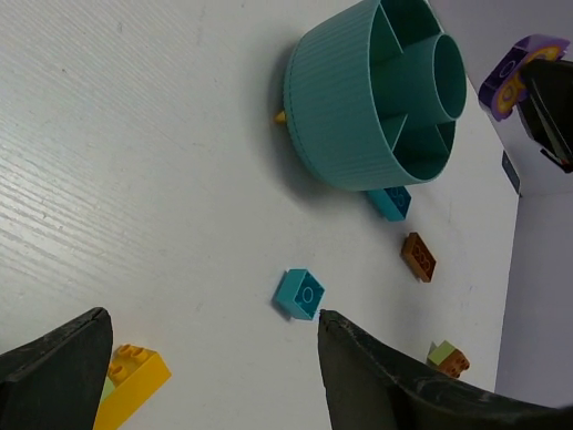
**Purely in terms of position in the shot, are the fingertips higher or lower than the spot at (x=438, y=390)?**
higher

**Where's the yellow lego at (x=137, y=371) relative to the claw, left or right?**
left

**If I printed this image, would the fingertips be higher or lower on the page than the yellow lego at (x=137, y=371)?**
higher

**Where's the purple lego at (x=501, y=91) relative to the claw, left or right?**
right

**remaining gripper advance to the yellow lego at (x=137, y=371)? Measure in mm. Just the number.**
30

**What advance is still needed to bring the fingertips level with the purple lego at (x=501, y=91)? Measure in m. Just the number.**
0.240

